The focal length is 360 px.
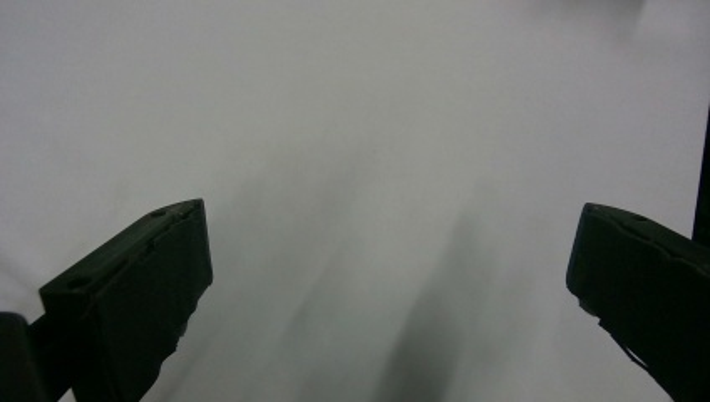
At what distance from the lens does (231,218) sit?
14.7 cm

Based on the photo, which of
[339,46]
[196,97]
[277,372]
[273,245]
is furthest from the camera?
[339,46]

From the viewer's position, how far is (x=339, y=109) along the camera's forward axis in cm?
17.7

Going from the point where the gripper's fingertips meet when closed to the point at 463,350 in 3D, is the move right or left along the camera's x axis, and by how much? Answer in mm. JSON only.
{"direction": "right", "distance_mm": 30}

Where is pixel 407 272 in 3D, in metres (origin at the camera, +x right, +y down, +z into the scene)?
(0.021, 0.028, 0.144)

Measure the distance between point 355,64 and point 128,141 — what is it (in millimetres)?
115

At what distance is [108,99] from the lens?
0.168 meters

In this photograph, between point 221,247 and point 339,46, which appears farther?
point 339,46

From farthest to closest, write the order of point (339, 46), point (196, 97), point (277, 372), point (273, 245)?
point (339, 46), point (196, 97), point (273, 245), point (277, 372)

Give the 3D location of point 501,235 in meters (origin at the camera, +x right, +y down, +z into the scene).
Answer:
(0.062, 0.014, 0.155)

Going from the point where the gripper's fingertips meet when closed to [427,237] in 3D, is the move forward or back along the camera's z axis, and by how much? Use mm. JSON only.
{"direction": "forward", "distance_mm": 38}

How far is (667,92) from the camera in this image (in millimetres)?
203

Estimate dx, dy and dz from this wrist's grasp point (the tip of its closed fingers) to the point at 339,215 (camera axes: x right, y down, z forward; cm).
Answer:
(-1.6, -0.2, 3.8)

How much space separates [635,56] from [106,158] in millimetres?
289

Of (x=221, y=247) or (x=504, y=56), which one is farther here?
(x=504, y=56)

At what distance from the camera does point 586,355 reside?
0.445 feet

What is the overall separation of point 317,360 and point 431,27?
18.7 cm

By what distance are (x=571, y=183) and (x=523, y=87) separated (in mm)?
59

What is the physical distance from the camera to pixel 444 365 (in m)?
0.129

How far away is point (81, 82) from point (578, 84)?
0.256 metres

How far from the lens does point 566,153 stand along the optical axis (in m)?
0.178

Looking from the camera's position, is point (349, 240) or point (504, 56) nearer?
point (349, 240)

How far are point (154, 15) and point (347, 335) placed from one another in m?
0.194

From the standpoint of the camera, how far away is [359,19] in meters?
0.208

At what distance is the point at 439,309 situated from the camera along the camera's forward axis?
0.454 ft

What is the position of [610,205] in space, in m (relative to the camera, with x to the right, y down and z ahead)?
(0.118, 0.002, 0.167)

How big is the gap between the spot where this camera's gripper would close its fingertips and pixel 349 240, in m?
0.037
